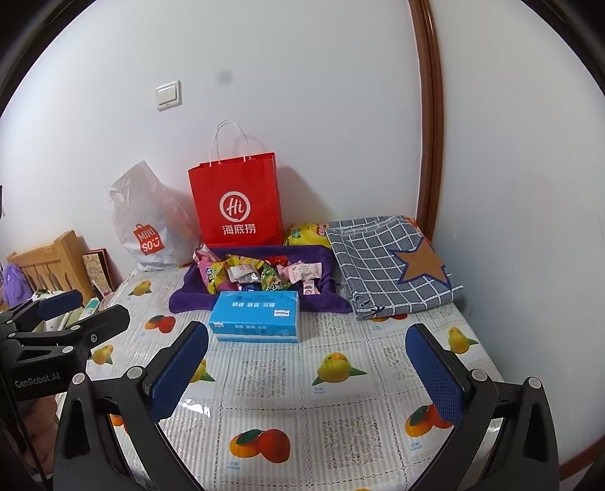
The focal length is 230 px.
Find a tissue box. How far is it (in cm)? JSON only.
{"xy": [242, 316], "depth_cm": 37.6}
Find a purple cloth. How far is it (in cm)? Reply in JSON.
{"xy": [192, 297], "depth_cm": 45.7}
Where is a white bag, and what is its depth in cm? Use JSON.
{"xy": [152, 226], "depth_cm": 52.5}
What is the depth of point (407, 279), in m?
0.50
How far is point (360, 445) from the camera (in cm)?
22.7
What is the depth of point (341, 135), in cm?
60.5
